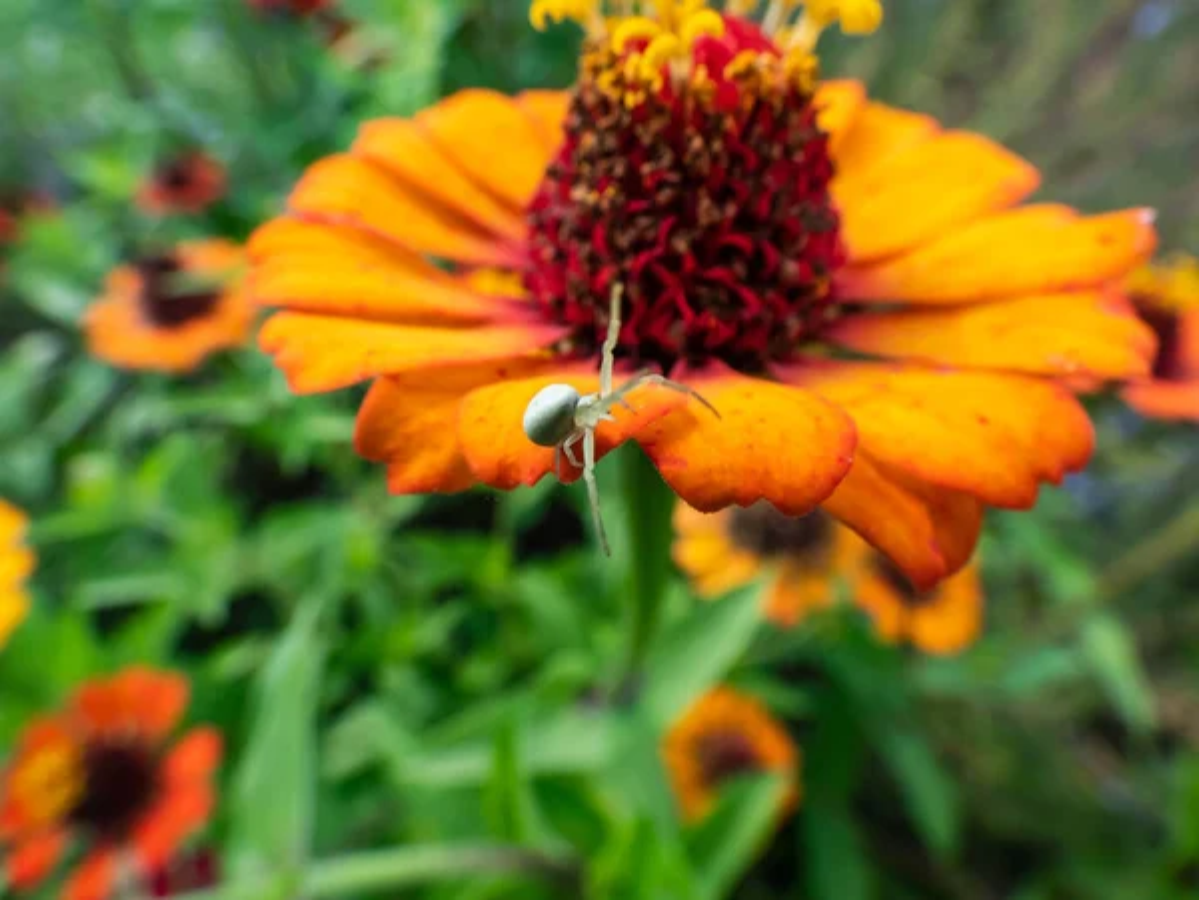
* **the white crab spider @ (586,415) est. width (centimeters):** 1.1
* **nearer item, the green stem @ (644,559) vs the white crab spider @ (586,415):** white crab spider
